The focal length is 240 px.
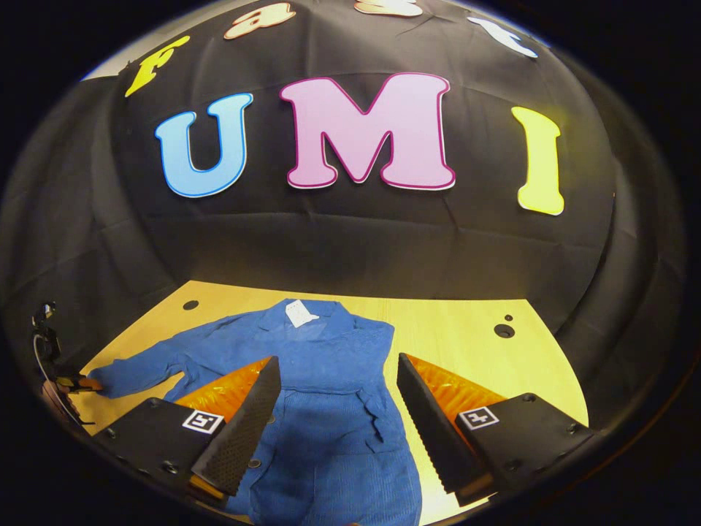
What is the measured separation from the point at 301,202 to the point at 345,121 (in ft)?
0.733

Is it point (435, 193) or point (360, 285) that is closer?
point (435, 193)

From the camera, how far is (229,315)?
52.3 centimetres

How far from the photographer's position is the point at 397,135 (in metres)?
0.387

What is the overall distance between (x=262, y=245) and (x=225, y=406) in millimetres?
535

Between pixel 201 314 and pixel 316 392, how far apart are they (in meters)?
0.410

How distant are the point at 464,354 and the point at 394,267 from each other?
0.277 meters

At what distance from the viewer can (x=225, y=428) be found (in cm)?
5.7

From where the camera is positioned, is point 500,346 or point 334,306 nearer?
point 500,346

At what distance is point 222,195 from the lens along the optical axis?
0.499 m

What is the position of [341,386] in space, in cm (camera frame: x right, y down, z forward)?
(-1.1, 22.0, 32.2)

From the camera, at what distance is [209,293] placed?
61.8 cm

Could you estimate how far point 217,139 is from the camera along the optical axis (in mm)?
419

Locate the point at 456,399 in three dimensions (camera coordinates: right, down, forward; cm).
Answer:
(5.1, 7.1, 8.3)

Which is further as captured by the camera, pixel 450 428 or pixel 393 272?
pixel 393 272

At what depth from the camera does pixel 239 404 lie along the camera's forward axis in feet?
0.259

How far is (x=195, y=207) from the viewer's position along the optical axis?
20.57 inches

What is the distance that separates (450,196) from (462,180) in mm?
48

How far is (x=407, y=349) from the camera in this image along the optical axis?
16.39 inches

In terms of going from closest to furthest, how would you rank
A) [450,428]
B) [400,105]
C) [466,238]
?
1. [450,428]
2. [400,105]
3. [466,238]

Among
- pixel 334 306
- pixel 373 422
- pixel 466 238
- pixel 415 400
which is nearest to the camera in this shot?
pixel 415 400

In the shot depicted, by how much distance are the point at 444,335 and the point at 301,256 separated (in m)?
0.396

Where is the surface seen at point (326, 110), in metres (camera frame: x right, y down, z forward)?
(-0.040, -0.350, 0.377)
